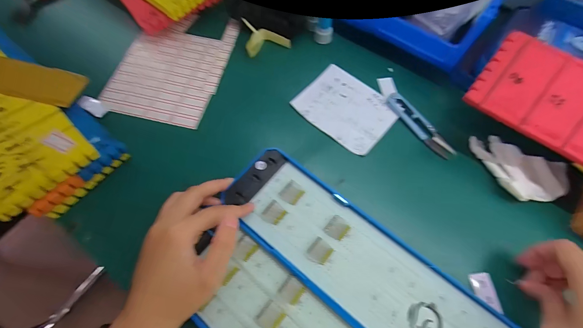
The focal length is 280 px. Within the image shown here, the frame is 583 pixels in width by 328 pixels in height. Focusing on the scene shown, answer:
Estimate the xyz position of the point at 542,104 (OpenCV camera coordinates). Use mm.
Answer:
(243, -57, 269)

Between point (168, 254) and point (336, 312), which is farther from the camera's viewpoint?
point (336, 312)

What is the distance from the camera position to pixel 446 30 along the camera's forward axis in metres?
0.37

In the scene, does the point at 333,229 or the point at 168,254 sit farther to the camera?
the point at 333,229

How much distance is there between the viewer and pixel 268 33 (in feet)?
1.25

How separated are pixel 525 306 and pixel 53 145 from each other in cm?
50.5

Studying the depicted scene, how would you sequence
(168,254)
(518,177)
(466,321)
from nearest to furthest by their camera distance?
(168,254)
(466,321)
(518,177)

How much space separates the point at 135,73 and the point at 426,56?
0.38m

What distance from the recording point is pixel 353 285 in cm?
25.9

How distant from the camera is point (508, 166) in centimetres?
30.8

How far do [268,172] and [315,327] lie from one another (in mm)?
157

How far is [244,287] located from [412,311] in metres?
0.15

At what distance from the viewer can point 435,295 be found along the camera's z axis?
256mm

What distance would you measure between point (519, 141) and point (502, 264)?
139 millimetres

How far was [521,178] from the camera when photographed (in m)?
0.30

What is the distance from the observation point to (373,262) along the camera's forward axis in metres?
0.27

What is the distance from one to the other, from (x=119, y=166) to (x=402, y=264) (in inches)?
12.60

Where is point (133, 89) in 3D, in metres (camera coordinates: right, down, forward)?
(-0.203, -0.096, 0.359)

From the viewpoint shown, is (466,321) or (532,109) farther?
(532,109)

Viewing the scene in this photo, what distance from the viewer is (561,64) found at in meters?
0.27

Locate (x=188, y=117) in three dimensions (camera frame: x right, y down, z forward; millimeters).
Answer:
(-128, -57, 345)

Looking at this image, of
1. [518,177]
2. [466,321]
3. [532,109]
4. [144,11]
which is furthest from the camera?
[144,11]

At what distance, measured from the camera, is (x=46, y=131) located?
0.29 m
